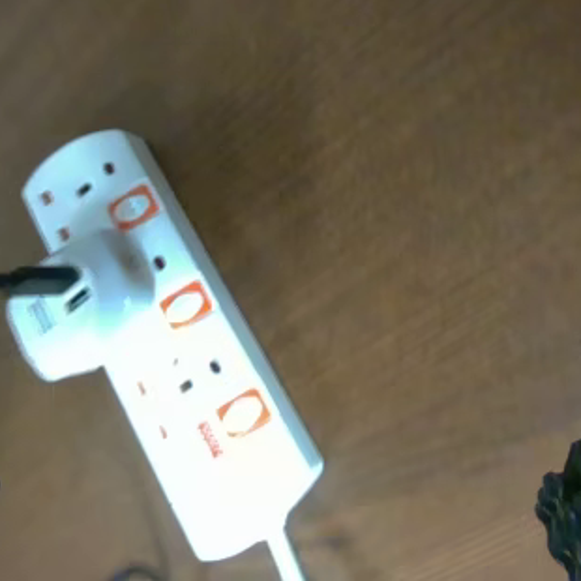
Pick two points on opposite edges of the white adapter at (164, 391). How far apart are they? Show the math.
Physical span ≈ 21.0 cm
Edge pixels: (38, 167), (251, 544)
Span in pixels = √((251 - 38)² + (544 - 167)²) = 433 px
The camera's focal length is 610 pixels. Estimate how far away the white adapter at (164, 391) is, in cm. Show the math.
Depth = focal length × physical span / span in pixels = 610 × 21.0 / 433 = 29.6 cm
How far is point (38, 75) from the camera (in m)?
0.352
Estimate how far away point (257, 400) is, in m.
0.261
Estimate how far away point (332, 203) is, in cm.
27.7
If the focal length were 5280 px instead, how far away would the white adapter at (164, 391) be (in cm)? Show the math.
Depth = focal length × physical span / span in pixels = 5280 × 21.0 / 433 = 256.1 cm
